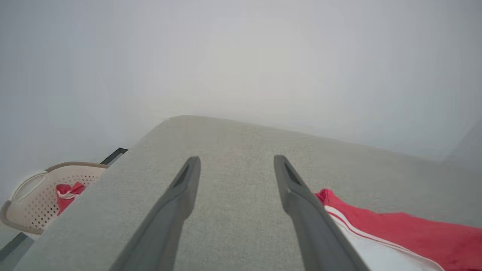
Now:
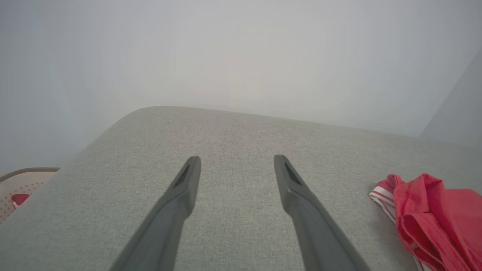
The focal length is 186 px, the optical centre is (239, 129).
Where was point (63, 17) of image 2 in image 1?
[110, 30]
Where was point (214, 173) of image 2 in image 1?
[239, 186]
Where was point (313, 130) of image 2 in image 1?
[333, 150]
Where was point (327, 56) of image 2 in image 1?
[353, 76]
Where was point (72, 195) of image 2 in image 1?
[121, 195]
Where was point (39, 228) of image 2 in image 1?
[95, 222]
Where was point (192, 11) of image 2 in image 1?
[225, 30]
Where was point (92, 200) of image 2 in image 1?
[137, 202]
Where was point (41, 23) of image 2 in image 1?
[91, 34]
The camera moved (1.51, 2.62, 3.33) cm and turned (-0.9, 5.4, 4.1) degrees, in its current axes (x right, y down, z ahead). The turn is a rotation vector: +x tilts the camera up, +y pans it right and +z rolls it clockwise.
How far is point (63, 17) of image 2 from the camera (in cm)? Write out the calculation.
Match in image 1: (110, 30)
Lens distortion: too large to triangulate
Estimated depth ~ 52.0 cm
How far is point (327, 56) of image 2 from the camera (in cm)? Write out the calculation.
Match in image 1: (353, 76)
Lens distortion: small
Without the rotation = (353, 76) rotated by (0.9, -5.4, -4.1) degrees = (327, 68)
Disparity in y = 68 - 56 = 12 px
Pixels from centre = 68 - 129 = -61 px
Depth = (focal length * move down - pixels from centre * move ahead) / disparity = (186 * 2.62 - (-61) * 3.33) / 12 = (487.32 - (-203.13)) / 12 = 690.45 / 12 = 57.5 cm
